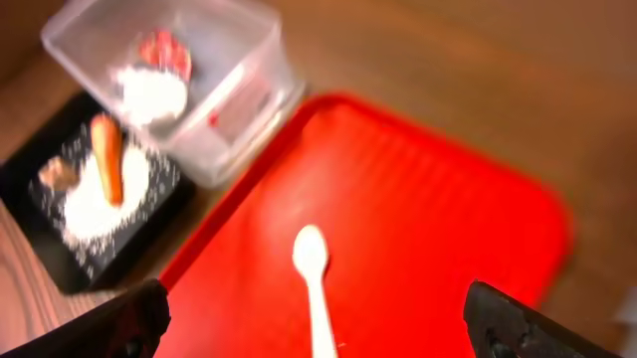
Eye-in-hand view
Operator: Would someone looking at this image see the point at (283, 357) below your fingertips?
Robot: yes
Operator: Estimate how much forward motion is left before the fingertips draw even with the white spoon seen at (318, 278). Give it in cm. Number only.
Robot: 17.8
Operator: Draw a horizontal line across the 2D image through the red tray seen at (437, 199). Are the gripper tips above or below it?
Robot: below
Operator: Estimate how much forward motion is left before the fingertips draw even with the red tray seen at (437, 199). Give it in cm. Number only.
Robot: 21.3
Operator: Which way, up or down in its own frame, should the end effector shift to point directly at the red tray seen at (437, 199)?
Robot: down
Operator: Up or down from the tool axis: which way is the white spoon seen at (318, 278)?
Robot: down
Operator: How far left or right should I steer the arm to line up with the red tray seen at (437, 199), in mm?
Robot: right by 121
